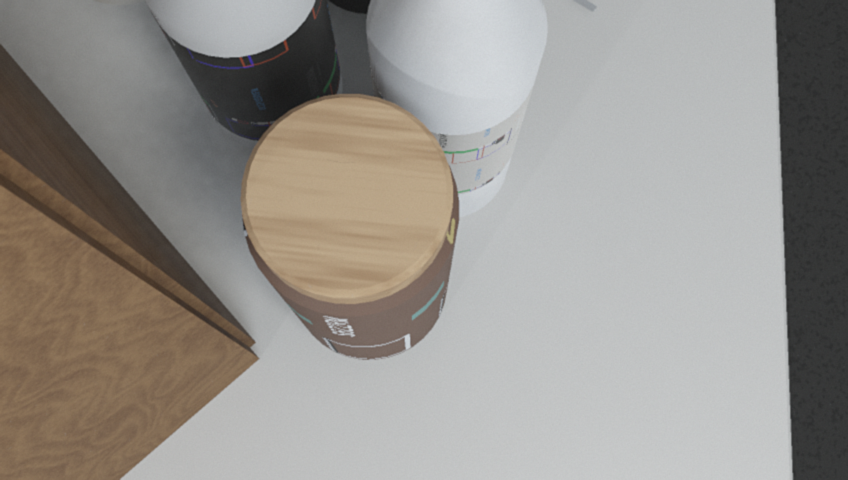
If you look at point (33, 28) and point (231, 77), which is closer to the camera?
point (231, 77)

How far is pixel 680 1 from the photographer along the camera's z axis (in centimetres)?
46.4

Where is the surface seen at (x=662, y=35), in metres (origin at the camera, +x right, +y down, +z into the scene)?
(0.117, -0.100, 0.460)

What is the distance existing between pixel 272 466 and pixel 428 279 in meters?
0.160

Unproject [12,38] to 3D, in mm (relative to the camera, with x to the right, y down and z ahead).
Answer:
(-200, -98, 457)

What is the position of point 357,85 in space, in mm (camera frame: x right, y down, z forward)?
(-32, -75, 453)

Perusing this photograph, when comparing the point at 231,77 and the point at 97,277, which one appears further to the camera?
the point at 231,77

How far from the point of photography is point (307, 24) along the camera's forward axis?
0.349m

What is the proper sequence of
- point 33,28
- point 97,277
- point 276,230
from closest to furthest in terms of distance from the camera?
point 97,277
point 276,230
point 33,28

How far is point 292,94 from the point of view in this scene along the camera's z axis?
38.8 centimetres

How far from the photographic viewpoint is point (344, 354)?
0.409 metres

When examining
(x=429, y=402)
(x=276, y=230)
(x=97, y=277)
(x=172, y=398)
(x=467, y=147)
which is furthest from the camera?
(x=429, y=402)

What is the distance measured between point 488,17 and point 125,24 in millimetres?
253

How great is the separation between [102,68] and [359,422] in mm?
211

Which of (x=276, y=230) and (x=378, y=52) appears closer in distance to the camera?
(x=276, y=230)

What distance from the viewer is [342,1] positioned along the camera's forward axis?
0.454 metres

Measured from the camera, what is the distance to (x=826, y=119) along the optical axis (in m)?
1.306

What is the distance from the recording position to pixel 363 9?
457 mm

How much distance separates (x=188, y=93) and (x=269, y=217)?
0.639ft

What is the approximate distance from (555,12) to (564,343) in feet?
0.536

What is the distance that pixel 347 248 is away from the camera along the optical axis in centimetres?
27.8

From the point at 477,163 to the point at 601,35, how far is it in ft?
0.451

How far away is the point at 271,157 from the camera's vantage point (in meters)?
0.284
